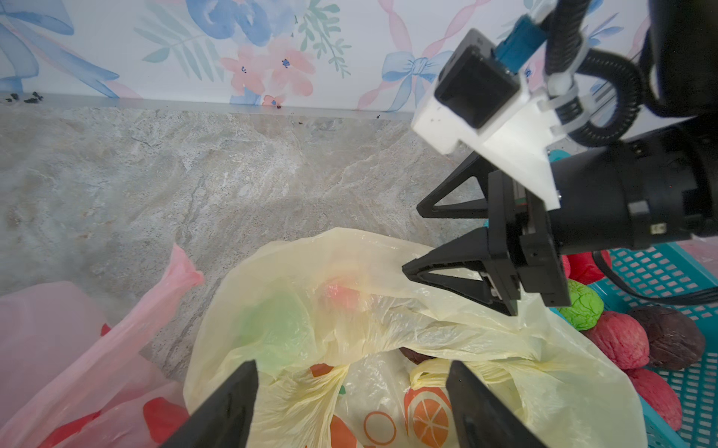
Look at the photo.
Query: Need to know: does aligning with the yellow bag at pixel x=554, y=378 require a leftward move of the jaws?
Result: no
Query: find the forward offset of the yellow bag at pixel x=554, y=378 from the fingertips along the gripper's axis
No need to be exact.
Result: 8cm
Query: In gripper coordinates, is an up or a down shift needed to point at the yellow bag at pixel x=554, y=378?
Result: down
